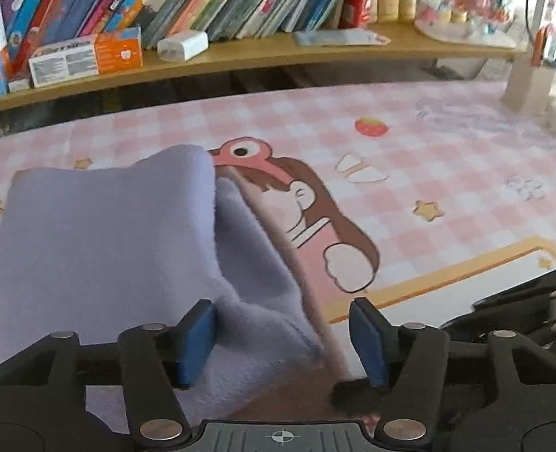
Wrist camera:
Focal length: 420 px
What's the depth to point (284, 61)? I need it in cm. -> 50.4cm
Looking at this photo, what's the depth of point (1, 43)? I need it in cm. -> 40.9cm
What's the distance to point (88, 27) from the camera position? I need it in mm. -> 459mm
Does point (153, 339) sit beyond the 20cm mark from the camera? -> No
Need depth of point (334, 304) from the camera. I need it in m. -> 0.268m
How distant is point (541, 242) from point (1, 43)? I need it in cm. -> 64.0cm
